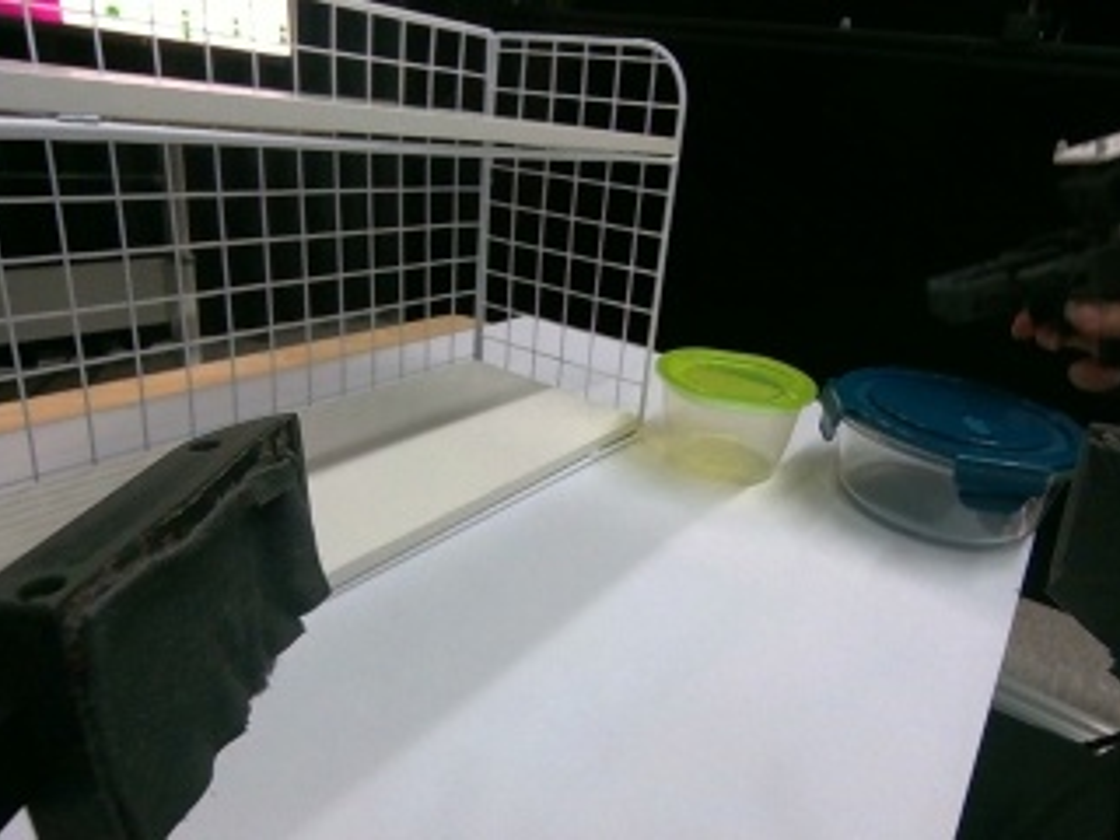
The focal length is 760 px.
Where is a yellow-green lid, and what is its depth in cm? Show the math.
Position in the image: (754, 393)
Endpoints: (658, 366), (813, 392)
Span in the image = sqrt((813 - 658)^2 + (392 - 366)^2) = 157 px
Physical span ≈ 10.0 cm
Depth = focal length * physical span / span in the image = 760 * 10.0 / 157 = 48.4 cm
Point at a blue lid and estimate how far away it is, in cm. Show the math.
Position in the image: (1006, 442)
Endpoints: (827, 389), (1056, 475)
Span in the image = sqrt((1056 - 827)^2 + (475 - 389)^2) = 245 px
Physical span ≈ 13.3 cm
Depth = focal length * physical span / span in the image = 760 * 13.3 / 245 = 41.3 cm
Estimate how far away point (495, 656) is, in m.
0.306
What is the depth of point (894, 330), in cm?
120.9
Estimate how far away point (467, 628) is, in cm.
31.9
